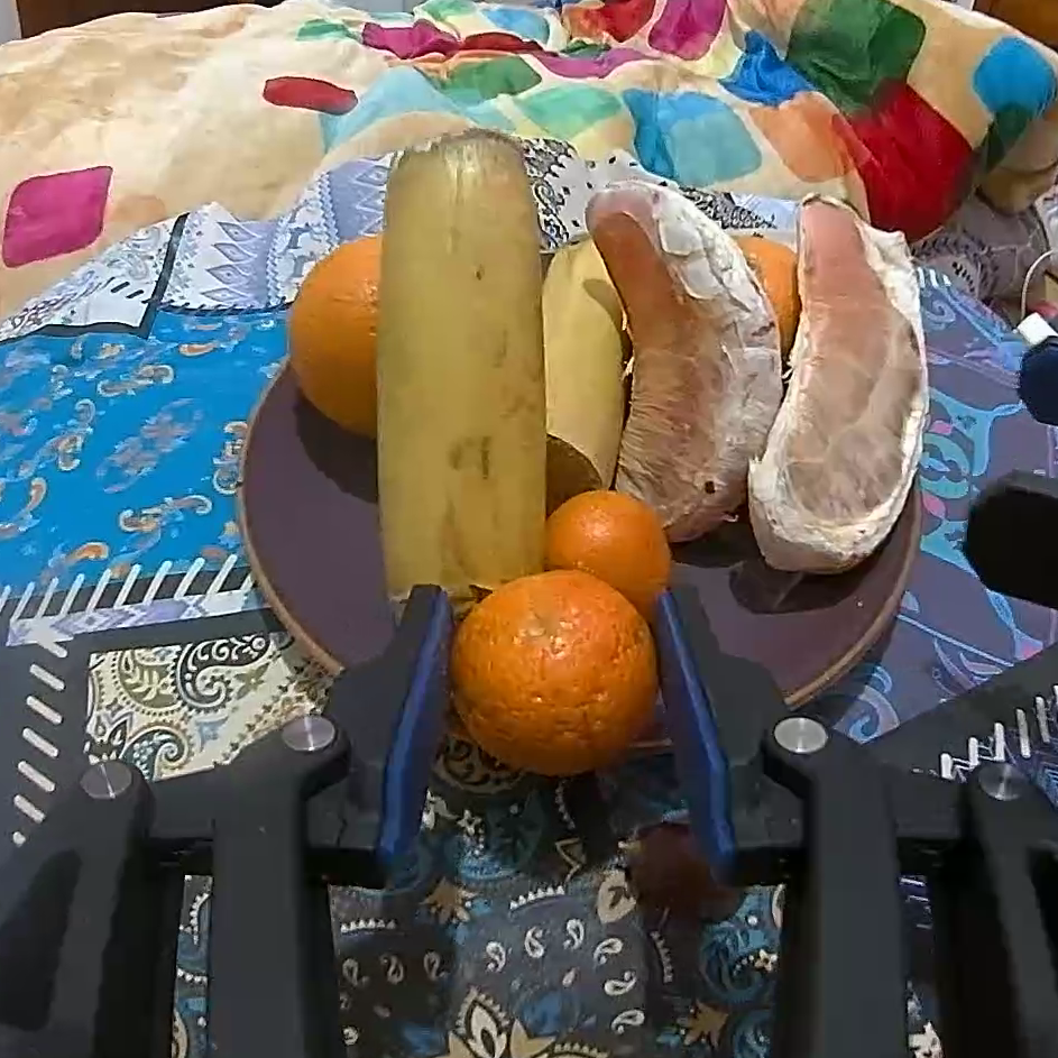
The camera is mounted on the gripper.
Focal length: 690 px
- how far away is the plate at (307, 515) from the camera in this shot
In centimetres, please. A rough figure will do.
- Close to 17cm.
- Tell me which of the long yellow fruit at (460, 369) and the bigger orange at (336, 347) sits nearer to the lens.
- The long yellow fruit, it seems.
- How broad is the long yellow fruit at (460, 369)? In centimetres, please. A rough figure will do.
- It measures about 3cm.
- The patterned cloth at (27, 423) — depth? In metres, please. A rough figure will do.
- The depth is 0.20m.
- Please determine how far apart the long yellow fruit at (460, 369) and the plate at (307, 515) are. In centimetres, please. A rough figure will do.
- That's roughly 7cm.
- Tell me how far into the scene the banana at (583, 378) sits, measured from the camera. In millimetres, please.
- It's 179mm away.
